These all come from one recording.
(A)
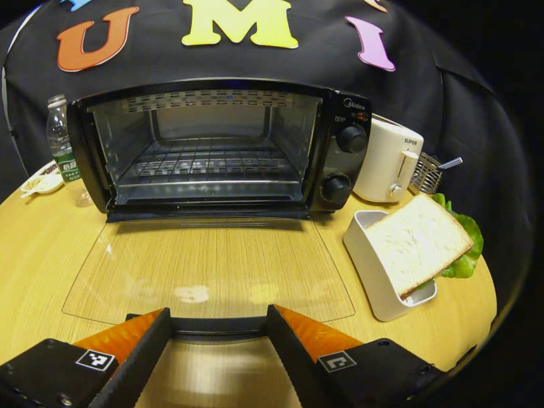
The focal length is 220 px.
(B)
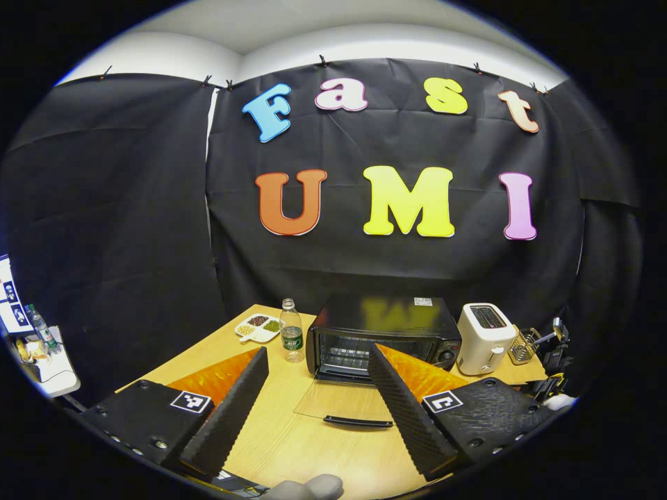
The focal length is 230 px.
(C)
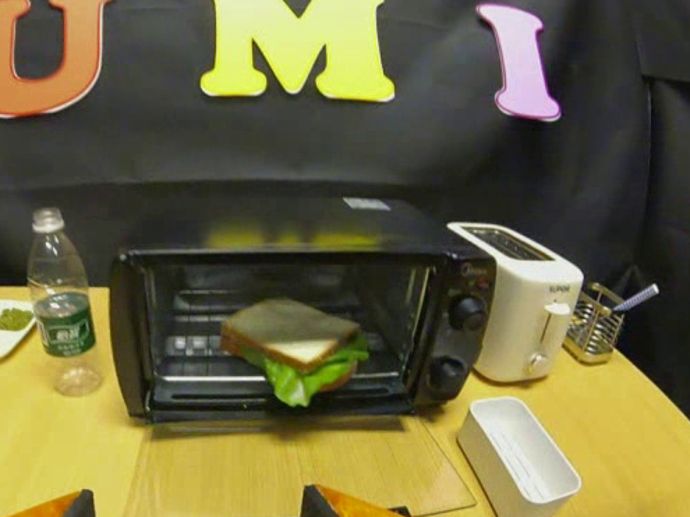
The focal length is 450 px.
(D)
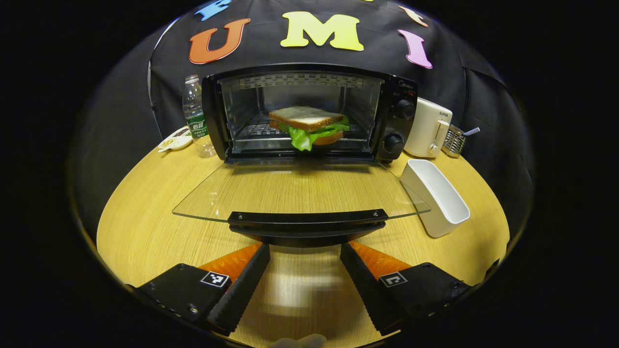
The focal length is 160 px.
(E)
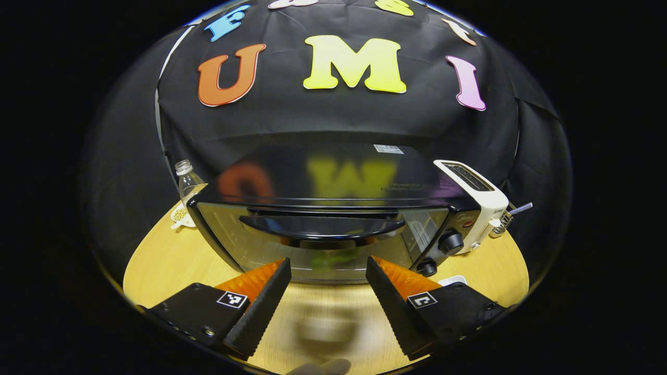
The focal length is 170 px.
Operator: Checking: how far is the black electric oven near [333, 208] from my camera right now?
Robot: 12.3 cm.
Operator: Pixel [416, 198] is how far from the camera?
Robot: 13.1 cm.
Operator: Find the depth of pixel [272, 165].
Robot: 19.3 cm.
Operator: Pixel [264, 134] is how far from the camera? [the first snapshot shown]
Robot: 41.6 cm.
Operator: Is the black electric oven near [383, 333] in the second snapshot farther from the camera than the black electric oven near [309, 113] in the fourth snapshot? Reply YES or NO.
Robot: YES.
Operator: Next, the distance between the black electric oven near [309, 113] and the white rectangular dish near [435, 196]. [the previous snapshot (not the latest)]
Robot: 23.9 cm.
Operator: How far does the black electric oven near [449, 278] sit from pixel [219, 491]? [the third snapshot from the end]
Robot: 27.0 cm.
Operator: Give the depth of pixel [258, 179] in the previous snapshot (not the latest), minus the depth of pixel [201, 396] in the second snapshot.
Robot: 17.8 cm.
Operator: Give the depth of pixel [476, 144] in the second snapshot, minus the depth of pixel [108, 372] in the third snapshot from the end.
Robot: 22.3 cm.
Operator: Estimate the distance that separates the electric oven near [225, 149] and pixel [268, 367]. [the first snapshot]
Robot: 36.4 cm.
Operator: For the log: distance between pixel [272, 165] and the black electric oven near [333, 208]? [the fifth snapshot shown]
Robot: 11.5 cm.
